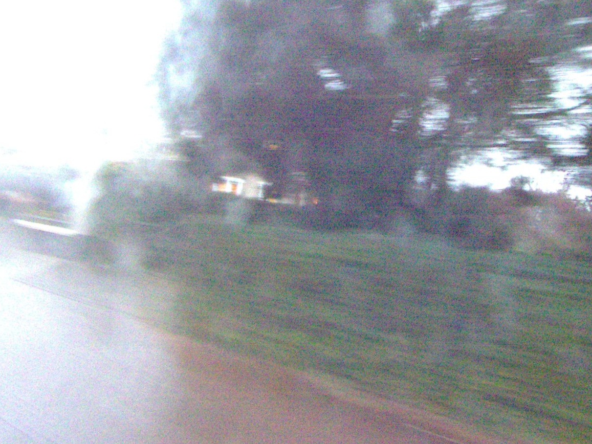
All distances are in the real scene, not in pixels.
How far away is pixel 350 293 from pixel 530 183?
9.23m

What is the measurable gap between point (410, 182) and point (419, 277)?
1.72 metres

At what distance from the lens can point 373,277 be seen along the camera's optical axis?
4038 millimetres

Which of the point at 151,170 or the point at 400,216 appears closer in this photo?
the point at 400,216

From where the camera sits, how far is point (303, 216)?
223 inches

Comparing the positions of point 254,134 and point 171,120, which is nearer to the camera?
point 171,120

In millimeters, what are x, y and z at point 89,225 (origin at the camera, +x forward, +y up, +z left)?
(10647, -85, 4296)

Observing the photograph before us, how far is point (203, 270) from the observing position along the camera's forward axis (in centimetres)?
525

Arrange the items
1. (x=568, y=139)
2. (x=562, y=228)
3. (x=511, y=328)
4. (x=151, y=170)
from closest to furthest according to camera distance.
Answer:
1. (x=568, y=139)
2. (x=511, y=328)
3. (x=562, y=228)
4. (x=151, y=170)

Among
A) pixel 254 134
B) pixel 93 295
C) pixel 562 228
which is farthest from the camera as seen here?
pixel 254 134

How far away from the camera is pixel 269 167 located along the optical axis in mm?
10191

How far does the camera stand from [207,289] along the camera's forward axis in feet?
17.3

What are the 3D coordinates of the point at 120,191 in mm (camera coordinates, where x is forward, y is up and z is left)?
(11084, 636, 3822)

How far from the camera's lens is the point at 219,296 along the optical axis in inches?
203

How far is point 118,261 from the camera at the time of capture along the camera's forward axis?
1069cm

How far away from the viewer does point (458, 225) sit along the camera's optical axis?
643cm

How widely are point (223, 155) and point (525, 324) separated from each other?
6.70m

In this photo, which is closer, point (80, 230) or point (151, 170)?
point (80, 230)

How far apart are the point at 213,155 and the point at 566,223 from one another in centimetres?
663

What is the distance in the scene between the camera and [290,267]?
4.60 metres

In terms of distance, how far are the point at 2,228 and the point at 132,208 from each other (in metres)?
4.28

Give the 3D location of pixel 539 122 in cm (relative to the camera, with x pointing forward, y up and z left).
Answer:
(291, 60, -153)

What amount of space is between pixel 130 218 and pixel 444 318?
875cm
